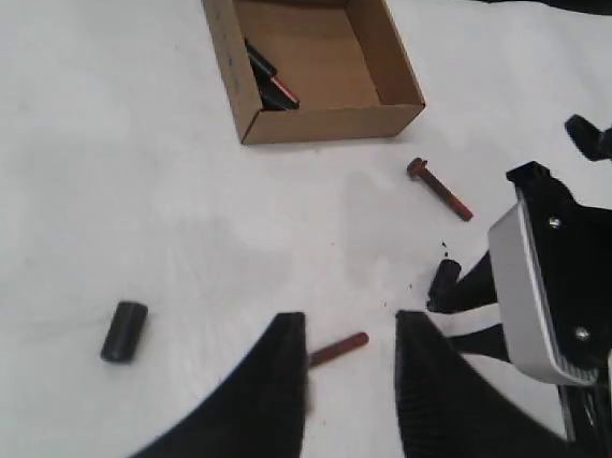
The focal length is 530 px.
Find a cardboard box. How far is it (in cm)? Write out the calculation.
Location: (328, 121)
Edge pixels: (217, 59), (405, 50)
Size in pixels = √((405 - 217)² + (59 - 50)²) = 188 px
Real size ≈ 15.9 cm
Depth = focal length · real size / size in pixels = 530 · 15.9 / 188 = 44.8 cm
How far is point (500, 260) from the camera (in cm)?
21.6
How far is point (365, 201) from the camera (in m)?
0.437
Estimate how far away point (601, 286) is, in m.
0.217
